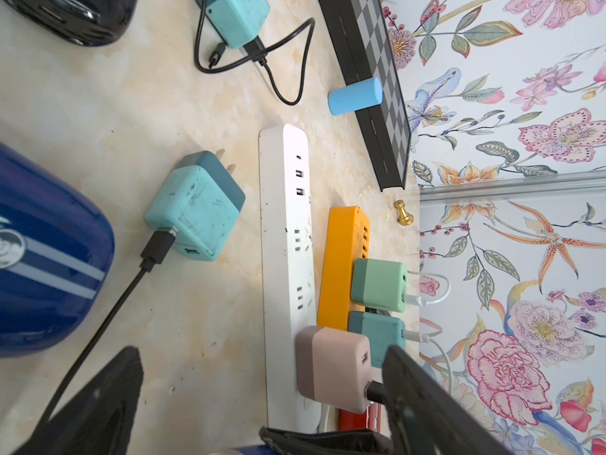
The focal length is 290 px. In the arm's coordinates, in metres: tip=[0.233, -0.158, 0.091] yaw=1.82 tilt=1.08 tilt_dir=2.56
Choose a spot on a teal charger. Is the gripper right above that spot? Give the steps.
Teal charger: at (193, 207)
Going straight down, the gripper lands at: (127, 326)
Gap right in the picture ~ 0.016 m
Gap up in the picture ~ 0.054 m
Picture right, in the arm's axes = (cos(yaw), sin(yaw)) = (cos(1.82), sin(1.82)) = (-0.247, 0.969)
Picture up, in the arm's axes = (-sin(yaw), cos(yaw)) = (-0.969, -0.247)
Move = gap right * picture right + gap up * picture up = 0.016 * (-0.247, 0.969) + 0.054 * (-0.969, -0.247) = (-0.056, 0.002) m
Goal = tip + move = (0.233, -0.158) + (-0.056, 0.002) = (0.177, -0.156) m
Length of the move = sqrt((-0.056)**2 + 0.002**2) = 0.056 m
Lined up (within 0.02 m)? 0.056 >= 0.02, so no
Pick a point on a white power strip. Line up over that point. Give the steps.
White power strip: at (286, 223)
Going straight down, the gripper lands at: (127, 326)
Gap right in the picture ~ 0.106 m
Gap up in the picture ~ 0.052 m
Picture right, in the arm's axes = (cos(yaw), sin(yaw)) = (cos(1.82), sin(1.82)) = (-0.247, 0.969)
Picture up, in the arm's axes = (-sin(yaw), cos(yaw)) = (-0.969, -0.247)
Move = gap right * picture right + gap up * picture up = 0.106 * (-0.247, 0.969) + 0.052 * (-0.969, -0.247) = (-0.077, 0.090) m
Goal = tip + move = (0.233, -0.158) + (-0.077, 0.090) = (0.156, -0.068) m
Length of the move = sqrt((-0.077)**2 + 0.090**2) = 0.118 m
Lined up before moving (within 0.02 m)? 0.118 >= 0.02, so no
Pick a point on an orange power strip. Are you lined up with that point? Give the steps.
Orange power strip: at (344, 250)
Going straight down, the gripper lands at: (127, 326)
Gap right in the picture ~ 0.221 m
Gap up in the picture ~ 0.033 m
Picture right, in the arm's axes = (cos(yaw), sin(yaw)) = (cos(1.82), sin(1.82)) = (-0.247, 0.969)
Picture up, in the arm's axes = (-sin(yaw), cos(yaw)) = (-0.969, -0.247)
Move = gap right * picture right + gap up * picture up = 0.221 * (-0.247, 0.969) + 0.033 * (-0.969, -0.247) = (-0.087, 0.206) m
Goal = tip + move = (0.233, -0.158) + (-0.087, 0.206) = (0.146, 0.048) m
Length of the move = sqrt((-0.087)**2 + 0.206**2) = 0.224 m
Lined up (within 0.02 m)? 0.224 >= 0.02, so no
